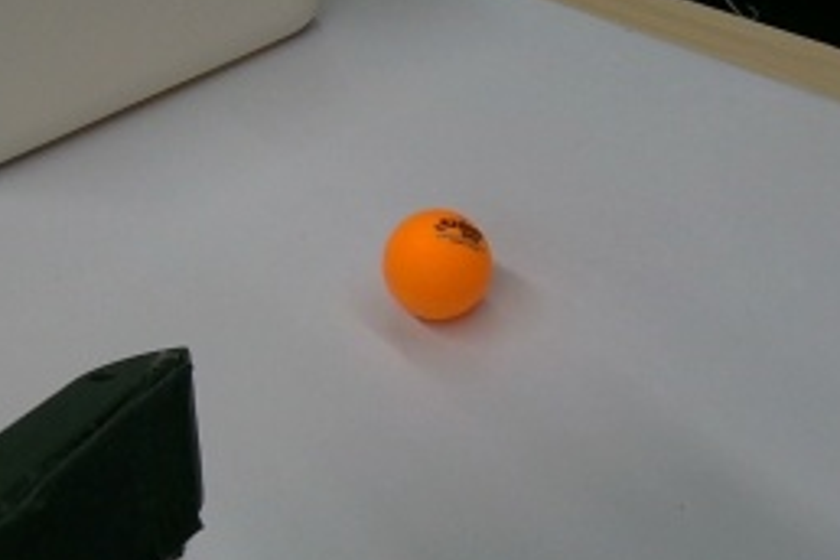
**What's the minimum gripper opening that fits around the orange ball?
(a) 3.7 cm
(b) 5.9 cm
(c) 2.3 cm**
(a)

**the depth at the orange ball?
(a) 9.6 cm
(b) 24.3 cm
(c) 6.0 cm
(d) 15.3 cm**
(b)

